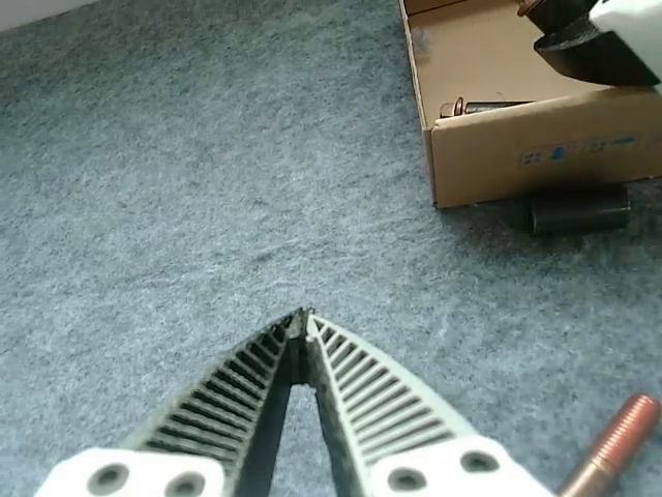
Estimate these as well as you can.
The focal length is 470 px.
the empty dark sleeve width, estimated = 1.9 centimeters
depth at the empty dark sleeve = 17.6 centimeters
